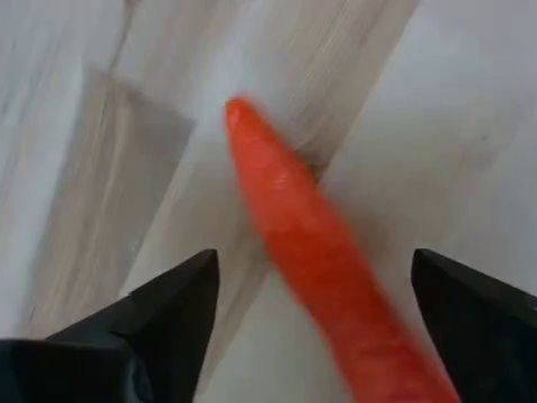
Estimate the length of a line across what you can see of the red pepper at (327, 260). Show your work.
True span ≈ 2.2 cm
Endpoints: (289, 285), (355, 243)
Apparent span = √((355 - 289)² + (285 - 243)²) = 78 px
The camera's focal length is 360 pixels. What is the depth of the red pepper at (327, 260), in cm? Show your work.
Distance from the camera = focal length · true span / apparent span = 360 · 2.2 / 78 = 10.2 cm
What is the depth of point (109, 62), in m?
0.12
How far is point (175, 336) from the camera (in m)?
0.07
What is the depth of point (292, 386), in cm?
13.3
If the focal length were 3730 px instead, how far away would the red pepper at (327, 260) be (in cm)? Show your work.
Distance from the camera = focal length · true span / apparent span = 3730 · 2.2 / 78 = 105.2 cm
